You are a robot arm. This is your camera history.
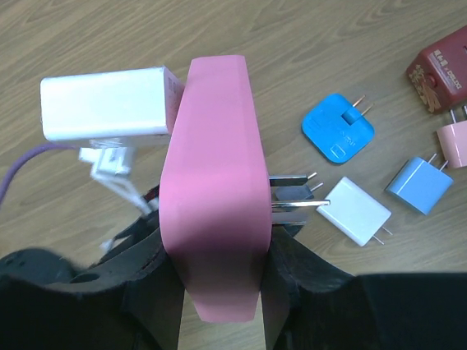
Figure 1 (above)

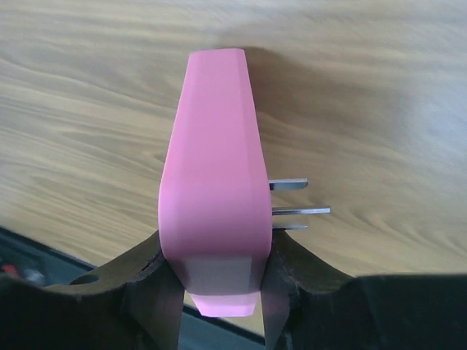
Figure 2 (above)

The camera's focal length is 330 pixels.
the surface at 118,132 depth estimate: 262mm
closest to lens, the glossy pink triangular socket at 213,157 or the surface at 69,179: The glossy pink triangular socket at 213,157
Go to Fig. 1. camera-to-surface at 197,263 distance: 103mm
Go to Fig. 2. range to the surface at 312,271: 79mm
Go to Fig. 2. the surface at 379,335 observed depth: 31mm
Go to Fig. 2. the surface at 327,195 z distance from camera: 219mm
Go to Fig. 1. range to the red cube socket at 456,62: 277mm
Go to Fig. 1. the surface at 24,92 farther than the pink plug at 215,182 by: 359mm
